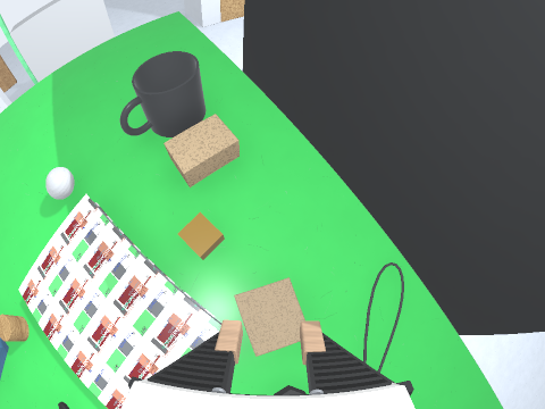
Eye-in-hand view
> Out of the mug near column 170, row 103 and the box near column 270, row 316, which is closer in?
the box
> Which lies at the greater depth: the book near column 110, row 306 or the ball near column 59, row 183?
the ball
> I'm checking: the point at column 370, row 181 further than 30 centimetres from the camera? Answer yes or no.
yes
> 20 centimetres: is the point at column 319, row 234 farther than that from the camera? Answer yes or no.
yes
> Tell me the distance between the camera and the point at column 453, row 342. A rough figure will do. Say it as you would aloud.
twenty-four centimetres
> If I'm looking through this camera, how far away is the cylinder near column 23, row 325? A rough figure will do. Say it as you would aloud.
nineteen centimetres
> Estimate the camera's range to the block near column 201, row 235. A rough figure will do. Say it as you would aloud.
twenty-six centimetres
> what is distance of the point at column 162, row 130 to the camera
A rough figure will do. Say it as you would aloud.
thirty-one centimetres
